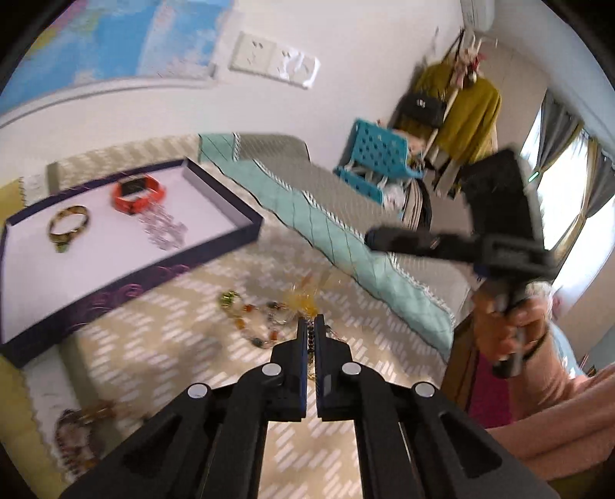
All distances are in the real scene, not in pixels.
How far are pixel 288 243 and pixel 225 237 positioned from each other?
0.287 ft

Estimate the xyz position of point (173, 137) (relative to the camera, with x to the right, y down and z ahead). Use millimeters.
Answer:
(-238, -227, 323)

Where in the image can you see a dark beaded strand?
(310, 342)

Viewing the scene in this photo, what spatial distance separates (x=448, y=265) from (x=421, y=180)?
0.947 meters

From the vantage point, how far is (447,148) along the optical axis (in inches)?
34.49

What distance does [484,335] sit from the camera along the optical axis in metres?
0.172

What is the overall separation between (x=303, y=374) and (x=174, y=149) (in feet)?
1.387

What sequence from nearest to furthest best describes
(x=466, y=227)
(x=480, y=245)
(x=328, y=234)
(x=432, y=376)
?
(x=480, y=245)
(x=432, y=376)
(x=328, y=234)
(x=466, y=227)

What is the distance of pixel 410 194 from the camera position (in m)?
1.063

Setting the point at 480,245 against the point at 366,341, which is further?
the point at 366,341

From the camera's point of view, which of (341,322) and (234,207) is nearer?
(341,322)

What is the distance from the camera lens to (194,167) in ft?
0.960

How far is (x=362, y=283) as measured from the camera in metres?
0.276

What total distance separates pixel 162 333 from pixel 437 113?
120.7cm

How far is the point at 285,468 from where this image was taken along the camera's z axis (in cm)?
11.0

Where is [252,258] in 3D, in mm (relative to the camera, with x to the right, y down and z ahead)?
(-58, -7, 242)

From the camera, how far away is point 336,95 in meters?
0.589

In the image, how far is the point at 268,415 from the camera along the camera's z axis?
66 mm
